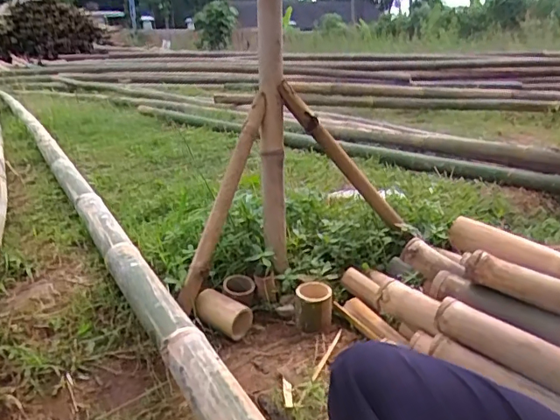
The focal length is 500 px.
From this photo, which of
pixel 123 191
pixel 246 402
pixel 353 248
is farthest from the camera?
pixel 123 191

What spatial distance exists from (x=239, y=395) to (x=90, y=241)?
0.767 metres

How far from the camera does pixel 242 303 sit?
1.132 meters

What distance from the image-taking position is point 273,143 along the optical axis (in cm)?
114.0

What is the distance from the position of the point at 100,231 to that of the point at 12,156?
3.529 ft

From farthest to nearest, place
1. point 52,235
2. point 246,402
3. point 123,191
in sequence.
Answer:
1. point 123,191
2. point 52,235
3. point 246,402

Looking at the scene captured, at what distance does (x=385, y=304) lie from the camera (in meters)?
1.037

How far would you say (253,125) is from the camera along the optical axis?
112.6 centimetres

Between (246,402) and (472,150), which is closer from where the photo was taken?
(246,402)

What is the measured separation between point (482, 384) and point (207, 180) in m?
1.424

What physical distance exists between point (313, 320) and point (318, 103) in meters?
1.598

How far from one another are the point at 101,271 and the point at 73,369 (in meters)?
0.301

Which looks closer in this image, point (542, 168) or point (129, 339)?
point (129, 339)

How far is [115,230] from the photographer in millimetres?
1276

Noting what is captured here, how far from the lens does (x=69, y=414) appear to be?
0.896 m

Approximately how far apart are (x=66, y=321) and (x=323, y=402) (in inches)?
23.18

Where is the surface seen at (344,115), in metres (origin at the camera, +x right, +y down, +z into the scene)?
(0.323, -0.473, 2.510)

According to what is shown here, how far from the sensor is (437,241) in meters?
1.372

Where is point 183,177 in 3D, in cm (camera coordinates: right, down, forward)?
(-35.6, -12.1, 183.9)

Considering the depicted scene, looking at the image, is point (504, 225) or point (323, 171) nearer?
point (504, 225)

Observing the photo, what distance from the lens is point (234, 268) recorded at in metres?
1.203

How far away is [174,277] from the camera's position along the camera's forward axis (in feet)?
3.701

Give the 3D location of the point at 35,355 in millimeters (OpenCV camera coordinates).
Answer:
(-484, 288, 989)
